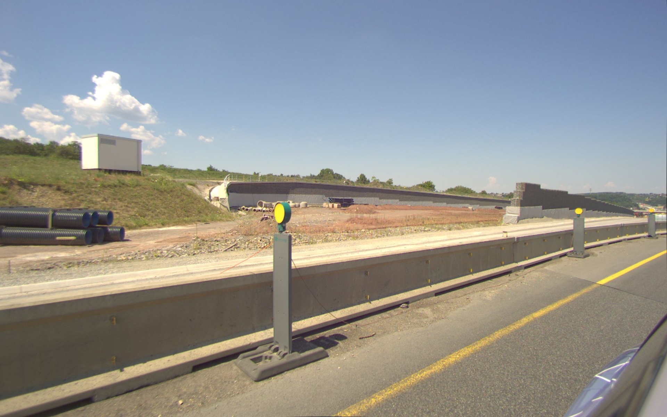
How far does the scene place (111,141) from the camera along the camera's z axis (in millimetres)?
29845

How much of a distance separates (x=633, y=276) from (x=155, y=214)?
26.3 m

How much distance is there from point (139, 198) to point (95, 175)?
3.53m

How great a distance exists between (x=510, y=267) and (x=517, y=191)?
135ft

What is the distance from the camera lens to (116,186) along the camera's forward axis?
83.1ft

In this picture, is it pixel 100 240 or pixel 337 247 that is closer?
pixel 337 247

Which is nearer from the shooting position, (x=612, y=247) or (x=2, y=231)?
(x=612, y=247)

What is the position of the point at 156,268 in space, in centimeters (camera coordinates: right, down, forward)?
(-400, 142, 798)

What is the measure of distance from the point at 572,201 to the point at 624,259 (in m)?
67.3

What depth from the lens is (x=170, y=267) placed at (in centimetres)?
819

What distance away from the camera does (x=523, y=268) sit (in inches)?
321

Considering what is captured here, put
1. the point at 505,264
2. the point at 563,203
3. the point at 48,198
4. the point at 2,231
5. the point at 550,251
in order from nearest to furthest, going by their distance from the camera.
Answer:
the point at 505,264
the point at 550,251
the point at 2,231
the point at 48,198
the point at 563,203

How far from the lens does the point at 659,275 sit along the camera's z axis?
756 centimetres

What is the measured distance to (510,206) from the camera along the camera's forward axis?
42238 mm

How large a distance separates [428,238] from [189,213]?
66.6 feet

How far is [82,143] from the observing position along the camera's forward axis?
29876 millimetres

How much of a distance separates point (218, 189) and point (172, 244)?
30.9 metres

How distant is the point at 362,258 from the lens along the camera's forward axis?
9868 mm

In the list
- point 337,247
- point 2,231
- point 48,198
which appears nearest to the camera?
point 337,247

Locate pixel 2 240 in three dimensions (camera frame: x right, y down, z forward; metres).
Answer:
(-13.33, 1.44, 14.10)

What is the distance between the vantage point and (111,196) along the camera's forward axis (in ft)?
79.1

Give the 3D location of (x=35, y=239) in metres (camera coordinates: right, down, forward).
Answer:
(-12.10, 1.38, 14.20)

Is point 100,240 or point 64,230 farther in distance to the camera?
point 100,240
